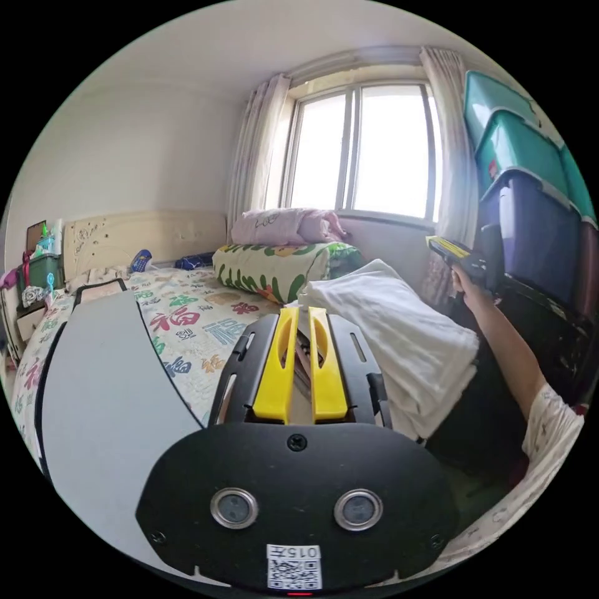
Comparing how far the spot at column 409, row 238 and the spot at column 280, row 204 are from the camera, the nearer is the spot at column 409, row 238.
The distance from the camera to the spot at column 193, row 191 exceeds that to the spot at column 311, row 152 by 0.28 m.
The distance from the spot at column 148, row 272 to the spot at column 432, row 379 is 2.42 m.
